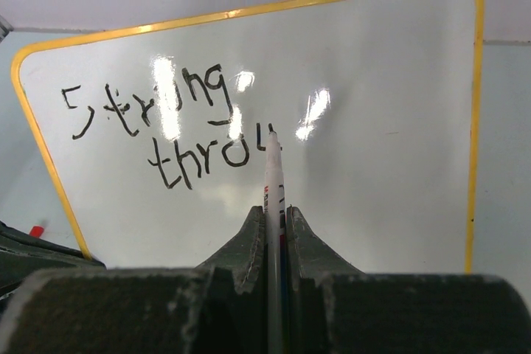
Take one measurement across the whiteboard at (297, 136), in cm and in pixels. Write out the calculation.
Physical size ≈ 34.7 cm
Edge pixels: (34, 136), (469, 136)
Size in the image = 469 - 34 = 435 px
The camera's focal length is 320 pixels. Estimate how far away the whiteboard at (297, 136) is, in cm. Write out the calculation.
Depth = focal length * physical size / size in the image = 320 * 34.7 / 435 = 25.5 cm
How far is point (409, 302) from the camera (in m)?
0.033
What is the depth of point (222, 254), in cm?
9.0
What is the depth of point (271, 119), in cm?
25.0
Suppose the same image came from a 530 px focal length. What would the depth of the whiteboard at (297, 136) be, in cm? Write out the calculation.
Depth = focal length * physical size / size in the image = 530 * 34.7 / 435 = 42.3 cm
